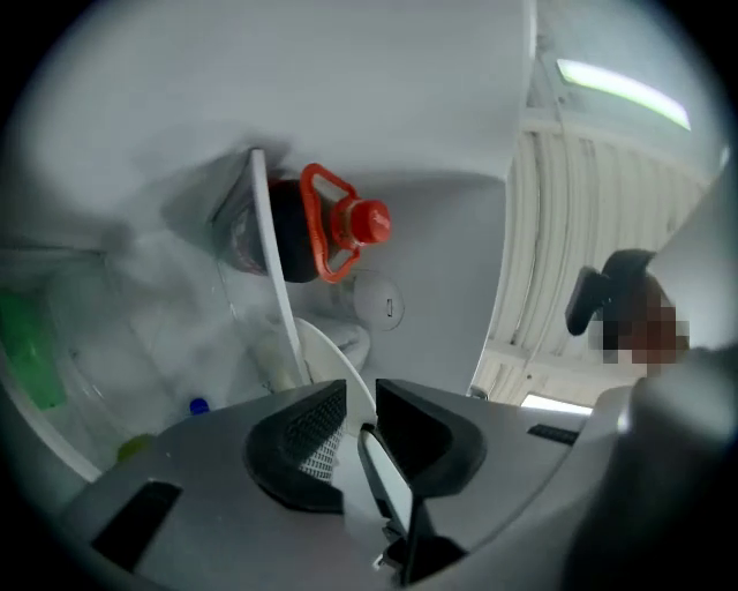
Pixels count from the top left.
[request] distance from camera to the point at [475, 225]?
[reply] Roughly 202 mm.
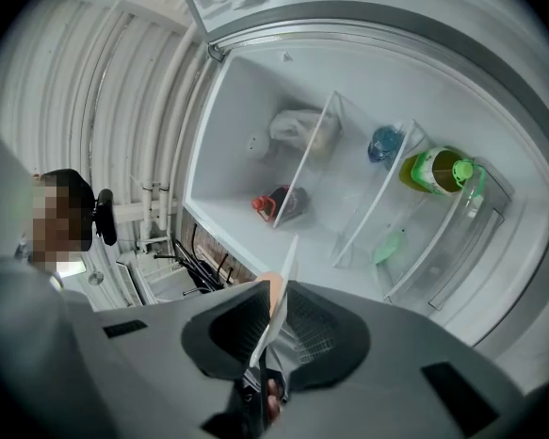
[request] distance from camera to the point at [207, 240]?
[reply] Roughly 1359 mm.
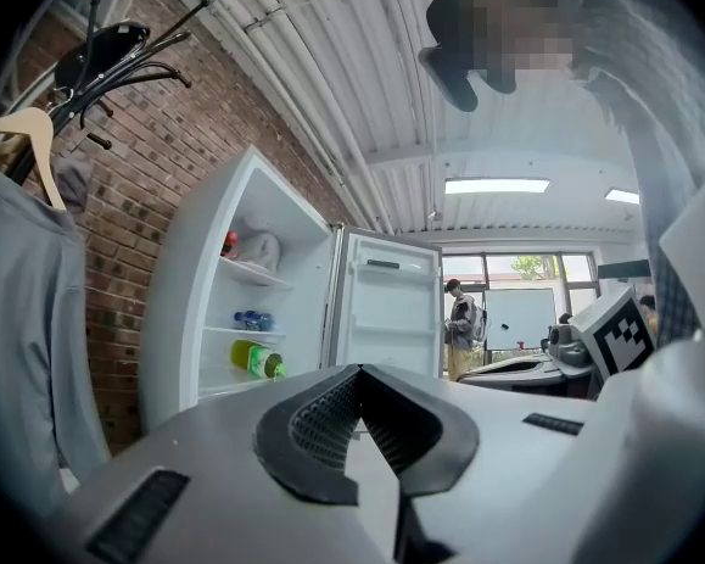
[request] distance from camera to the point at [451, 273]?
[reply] Roughly 2668 mm.
